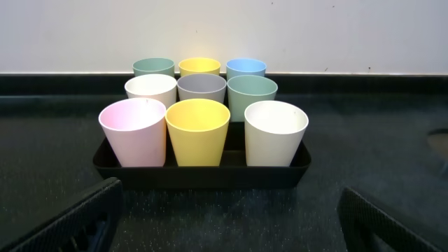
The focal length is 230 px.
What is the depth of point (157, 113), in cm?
28.7
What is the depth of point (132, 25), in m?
0.43
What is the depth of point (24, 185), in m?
0.28
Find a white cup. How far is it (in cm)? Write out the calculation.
Location: (276, 120)
Opposite edges: (276, 101), (276, 166)
Span in pixels = 166 − 101 = 65 px
True span ≈ 8.6 cm
Depth = focal length × true span ÷ span in pixels = 230 × 8.6 ÷ 65 = 30.4 cm
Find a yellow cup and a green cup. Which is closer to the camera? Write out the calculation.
Yellow cup: pixel (197, 116), depth ≈ 29.9 cm
Green cup: pixel (250, 88), depth ≈ 36.7 cm
Depths: 29.9 < 36.7
Answer: yellow cup
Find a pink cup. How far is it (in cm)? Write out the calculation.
Location: (131, 119)
Opposite edges: (132, 99), (132, 166)
Span in pixels = 166 − 99 = 67 px
True span ≈ 8.6 cm
Depth = focal length × true span ÷ span in pixels = 230 × 8.6 ÷ 67 = 29.5 cm
